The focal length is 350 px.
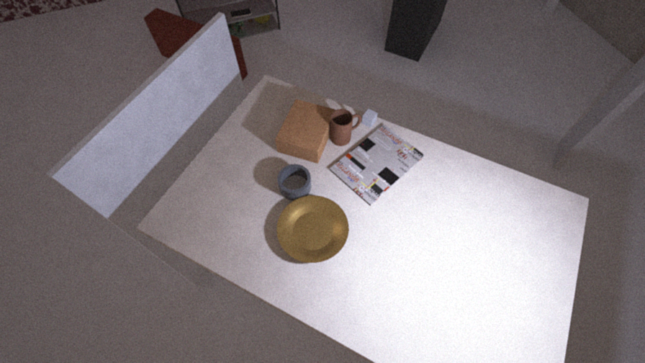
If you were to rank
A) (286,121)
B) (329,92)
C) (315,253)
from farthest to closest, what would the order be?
(329,92)
(286,121)
(315,253)

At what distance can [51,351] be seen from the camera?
1634 mm

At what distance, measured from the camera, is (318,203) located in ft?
3.22

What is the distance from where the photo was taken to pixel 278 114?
45.81 inches

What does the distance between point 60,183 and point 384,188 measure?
83.6cm

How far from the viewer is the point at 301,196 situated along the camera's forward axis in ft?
3.25

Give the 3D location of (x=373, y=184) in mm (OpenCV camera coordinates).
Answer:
(148, 9, 1016)

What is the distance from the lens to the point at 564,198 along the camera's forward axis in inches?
39.51

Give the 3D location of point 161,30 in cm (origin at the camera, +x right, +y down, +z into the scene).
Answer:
(-110.4, -103.5, 238.7)

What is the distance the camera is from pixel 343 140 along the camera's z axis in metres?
1.07

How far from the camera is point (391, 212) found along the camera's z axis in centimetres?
98.2

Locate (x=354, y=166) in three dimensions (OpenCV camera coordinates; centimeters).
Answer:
(9.7, -4.7, 104.9)

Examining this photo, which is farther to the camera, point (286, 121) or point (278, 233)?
point (286, 121)

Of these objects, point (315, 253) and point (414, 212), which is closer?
point (315, 253)

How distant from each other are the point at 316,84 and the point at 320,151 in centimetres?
156.5

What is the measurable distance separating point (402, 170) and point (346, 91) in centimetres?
154.7

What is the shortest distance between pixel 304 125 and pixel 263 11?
2000mm

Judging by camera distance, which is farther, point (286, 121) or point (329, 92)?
point (329, 92)

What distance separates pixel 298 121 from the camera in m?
1.06

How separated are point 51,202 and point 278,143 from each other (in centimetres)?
176.7

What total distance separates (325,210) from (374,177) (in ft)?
0.60

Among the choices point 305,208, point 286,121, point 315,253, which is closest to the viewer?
point 315,253

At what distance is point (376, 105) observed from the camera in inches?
94.23
